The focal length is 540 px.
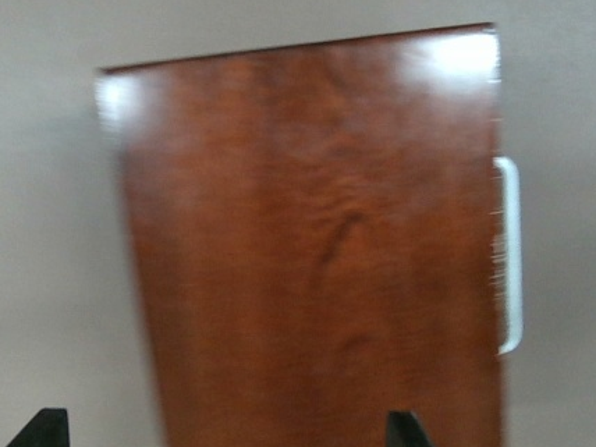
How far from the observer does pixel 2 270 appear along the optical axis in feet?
1.882

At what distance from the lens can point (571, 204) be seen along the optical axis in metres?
0.603

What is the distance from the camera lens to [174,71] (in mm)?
346

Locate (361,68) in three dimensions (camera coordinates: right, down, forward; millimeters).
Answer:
(40, -100, 355)

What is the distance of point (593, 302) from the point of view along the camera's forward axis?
625 millimetres

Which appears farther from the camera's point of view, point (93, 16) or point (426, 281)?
point (93, 16)

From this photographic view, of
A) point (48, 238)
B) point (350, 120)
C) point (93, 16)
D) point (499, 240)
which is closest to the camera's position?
point (350, 120)

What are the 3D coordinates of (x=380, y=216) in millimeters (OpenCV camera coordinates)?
(56, -5, 373)

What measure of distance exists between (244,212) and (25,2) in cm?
36.0

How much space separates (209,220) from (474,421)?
246 mm

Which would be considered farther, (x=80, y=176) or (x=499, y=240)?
(x=80, y=176)

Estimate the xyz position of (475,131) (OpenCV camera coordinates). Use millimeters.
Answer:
(117, -61, 369)

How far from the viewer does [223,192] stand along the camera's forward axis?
14.28 inches

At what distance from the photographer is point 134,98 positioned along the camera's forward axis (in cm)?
34.7

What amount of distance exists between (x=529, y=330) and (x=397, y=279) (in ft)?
1.056

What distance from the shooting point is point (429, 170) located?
0.371 metres

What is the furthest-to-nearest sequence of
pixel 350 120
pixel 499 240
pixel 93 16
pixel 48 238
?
pixel 48 238
pixel 93 16
pixel 499 240
pixel 350 120

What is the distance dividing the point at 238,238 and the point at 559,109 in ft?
1.318

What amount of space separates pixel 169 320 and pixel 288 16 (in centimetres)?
33.7

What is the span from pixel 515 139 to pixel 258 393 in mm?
387

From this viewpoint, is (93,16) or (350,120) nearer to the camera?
(350,120)

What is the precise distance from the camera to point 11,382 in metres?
0.597

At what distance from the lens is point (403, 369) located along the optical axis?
39.5 centimetres
